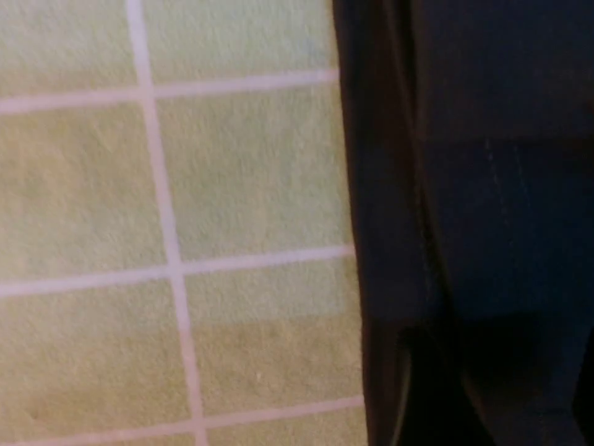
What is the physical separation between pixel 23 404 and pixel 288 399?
60 mm

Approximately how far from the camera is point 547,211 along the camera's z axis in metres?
0.123

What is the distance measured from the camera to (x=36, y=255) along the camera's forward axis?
4.61 inches

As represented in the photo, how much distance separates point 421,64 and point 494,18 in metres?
0.016

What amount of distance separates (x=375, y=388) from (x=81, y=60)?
0.095 m

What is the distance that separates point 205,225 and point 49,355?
4.5 cm

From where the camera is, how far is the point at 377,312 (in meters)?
0.126

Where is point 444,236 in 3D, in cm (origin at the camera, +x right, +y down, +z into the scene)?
(3.2, 0.3, 12.3)

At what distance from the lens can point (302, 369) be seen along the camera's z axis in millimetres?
130

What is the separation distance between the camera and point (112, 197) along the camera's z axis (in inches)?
4.55

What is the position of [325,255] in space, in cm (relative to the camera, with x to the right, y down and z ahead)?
(0.6, 0.7, 12.3)

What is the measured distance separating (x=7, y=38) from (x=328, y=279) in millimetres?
80

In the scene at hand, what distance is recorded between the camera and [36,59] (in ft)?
0.354

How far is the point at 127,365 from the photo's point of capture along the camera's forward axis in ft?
0.412

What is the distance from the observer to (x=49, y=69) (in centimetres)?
10.8

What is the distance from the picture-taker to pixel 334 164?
118 millimetres

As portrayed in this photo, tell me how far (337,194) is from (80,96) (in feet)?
0.181

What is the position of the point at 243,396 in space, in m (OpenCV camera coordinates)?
(-0.013, 0.041, 0.130)

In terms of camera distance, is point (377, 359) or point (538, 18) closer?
point (538, 18)
